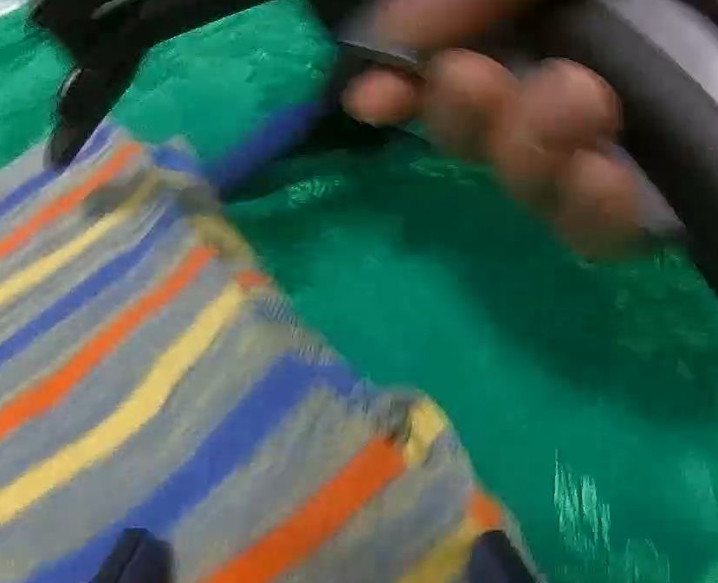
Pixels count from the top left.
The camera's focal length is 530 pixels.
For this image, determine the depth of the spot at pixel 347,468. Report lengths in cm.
11.1 cm
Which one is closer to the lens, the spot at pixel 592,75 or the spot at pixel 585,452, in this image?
the spot at pixel 592,75
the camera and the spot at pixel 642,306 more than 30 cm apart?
nope
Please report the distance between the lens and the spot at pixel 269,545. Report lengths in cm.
9.9 cm
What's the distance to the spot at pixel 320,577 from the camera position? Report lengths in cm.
9.6 cm
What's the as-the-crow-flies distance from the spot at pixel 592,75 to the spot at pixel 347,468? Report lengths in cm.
9.7 cm
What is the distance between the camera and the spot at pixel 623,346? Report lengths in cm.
15.3 cm
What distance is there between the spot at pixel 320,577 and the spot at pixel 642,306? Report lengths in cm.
13.8 cm
